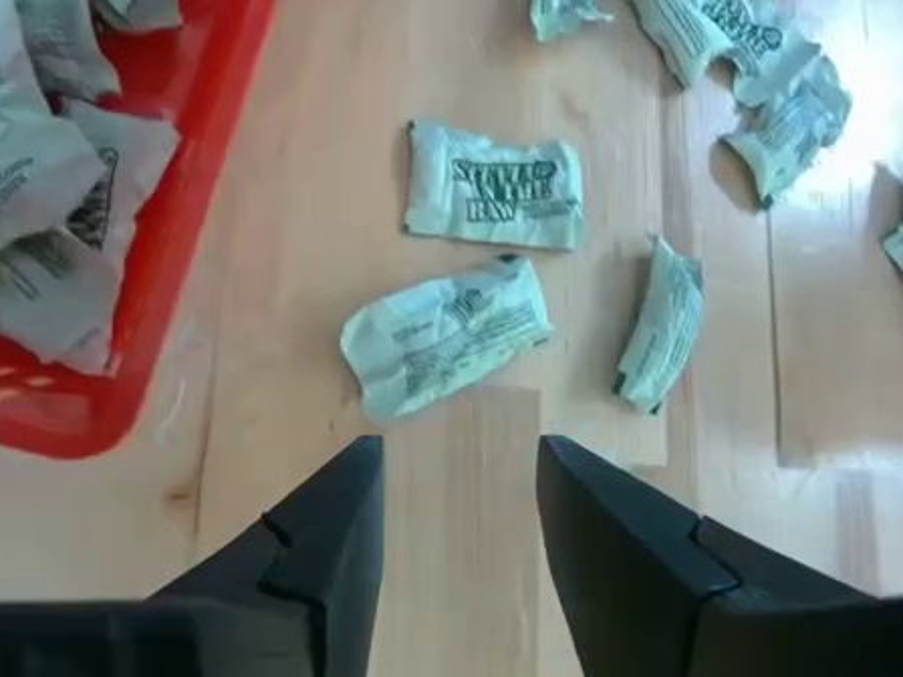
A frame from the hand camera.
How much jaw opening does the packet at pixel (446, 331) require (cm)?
2.8 centimetres
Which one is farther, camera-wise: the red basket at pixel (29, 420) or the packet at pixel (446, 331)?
the packet
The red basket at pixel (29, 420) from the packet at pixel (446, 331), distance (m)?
0.097 metres
